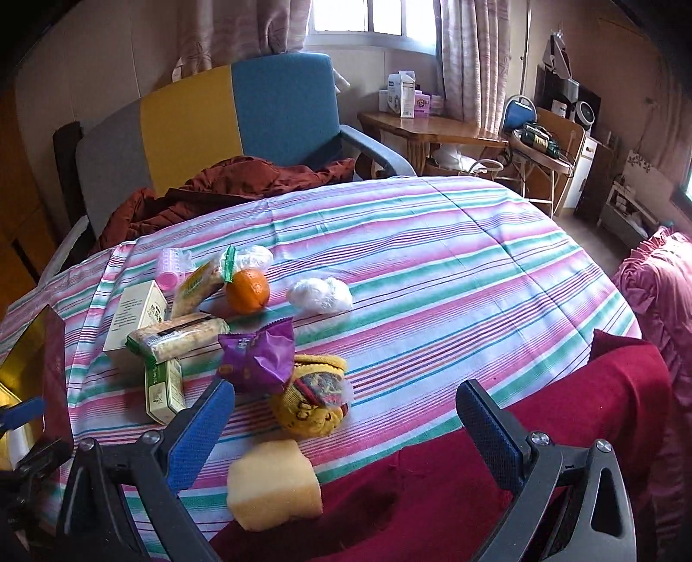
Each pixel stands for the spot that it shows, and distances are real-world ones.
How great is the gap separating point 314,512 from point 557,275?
1.459ft

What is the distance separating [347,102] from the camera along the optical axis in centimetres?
104.5

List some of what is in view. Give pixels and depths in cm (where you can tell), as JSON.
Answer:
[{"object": "rust-brown cloth", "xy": [225, 186], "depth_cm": 52.7}, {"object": "wooden table", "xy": [433, 126], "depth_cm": 87.6}, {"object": "dark red blanket", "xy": [569, 403]}]

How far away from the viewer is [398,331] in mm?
271

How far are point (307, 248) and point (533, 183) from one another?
1878 millimetres

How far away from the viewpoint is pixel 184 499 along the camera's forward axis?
6.01 inches

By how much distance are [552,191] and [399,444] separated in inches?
77.22

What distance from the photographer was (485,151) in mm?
948

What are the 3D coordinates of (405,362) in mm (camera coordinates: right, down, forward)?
(58, 56, 245)

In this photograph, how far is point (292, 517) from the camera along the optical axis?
119mm

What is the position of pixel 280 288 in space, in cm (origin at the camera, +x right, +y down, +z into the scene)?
(-7.7, -1.9, 31.7)

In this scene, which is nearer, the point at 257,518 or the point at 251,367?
the point at 257,518

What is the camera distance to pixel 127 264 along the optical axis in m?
0.362

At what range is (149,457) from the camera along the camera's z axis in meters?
0.052

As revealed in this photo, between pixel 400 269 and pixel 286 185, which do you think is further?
pixel 286 185

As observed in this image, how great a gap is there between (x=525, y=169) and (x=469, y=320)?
5.518 feet

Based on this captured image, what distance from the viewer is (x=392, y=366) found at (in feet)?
0.800

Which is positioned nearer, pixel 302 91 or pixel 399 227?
pixel 399 227
